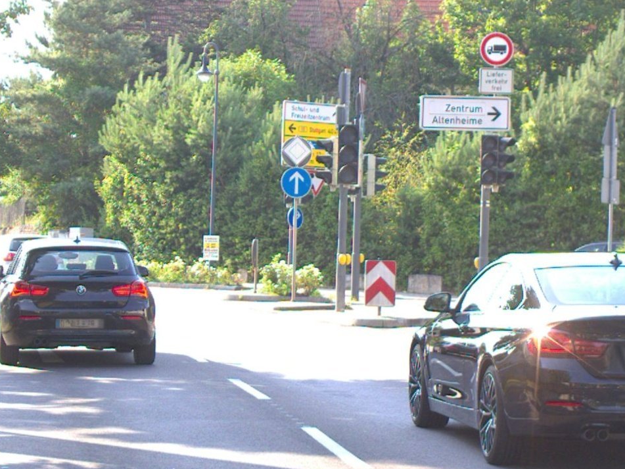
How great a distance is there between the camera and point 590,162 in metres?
59.7

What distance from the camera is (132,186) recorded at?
241ft

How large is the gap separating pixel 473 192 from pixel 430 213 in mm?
1419

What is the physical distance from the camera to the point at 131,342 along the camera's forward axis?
963 inches

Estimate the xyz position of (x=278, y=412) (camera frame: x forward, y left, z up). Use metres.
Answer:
(19.21, 0.29, -1.50)

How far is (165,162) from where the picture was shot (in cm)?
7115

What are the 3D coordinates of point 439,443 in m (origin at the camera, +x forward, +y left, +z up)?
(16.49, -0.93, -1.52)

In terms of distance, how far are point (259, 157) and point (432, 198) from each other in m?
7.19

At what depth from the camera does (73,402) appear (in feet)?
65.4

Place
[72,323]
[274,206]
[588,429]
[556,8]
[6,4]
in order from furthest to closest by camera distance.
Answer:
[556,8] > [274,206] > [6,4] > [72,323] > [588,429]

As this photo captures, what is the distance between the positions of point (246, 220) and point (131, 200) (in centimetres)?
736

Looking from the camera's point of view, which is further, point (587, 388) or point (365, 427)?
point (365, 427)

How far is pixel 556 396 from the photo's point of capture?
44.7 ft

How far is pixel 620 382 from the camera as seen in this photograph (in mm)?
13531

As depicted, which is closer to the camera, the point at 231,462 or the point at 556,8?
the point at 231,462

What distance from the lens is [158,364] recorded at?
1000 inches

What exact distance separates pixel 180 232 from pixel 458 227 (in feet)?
39.0

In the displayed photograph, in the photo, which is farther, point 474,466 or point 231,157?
point 231,157

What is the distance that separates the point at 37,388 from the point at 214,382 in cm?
197

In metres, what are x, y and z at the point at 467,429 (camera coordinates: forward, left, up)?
(17.04, -1.17, -1.46)

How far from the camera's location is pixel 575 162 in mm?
60056

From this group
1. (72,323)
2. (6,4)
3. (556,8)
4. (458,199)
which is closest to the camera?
(72,323)

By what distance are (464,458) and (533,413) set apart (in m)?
1.88
